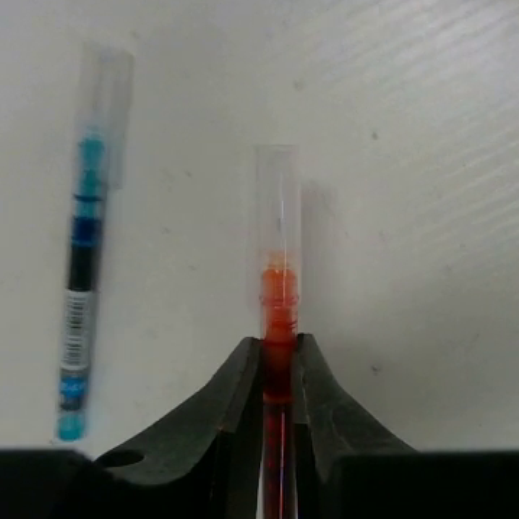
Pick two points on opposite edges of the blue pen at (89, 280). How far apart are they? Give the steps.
Real span ≈ 13.6 cm
Edge pixels: (76, 438), (109, 48)
Span in pixels = √((109 − 76)² + (438 − 48)²) = 391 px
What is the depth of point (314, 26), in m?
0.162
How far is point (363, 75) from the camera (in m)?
0.161
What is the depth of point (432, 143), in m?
0.160
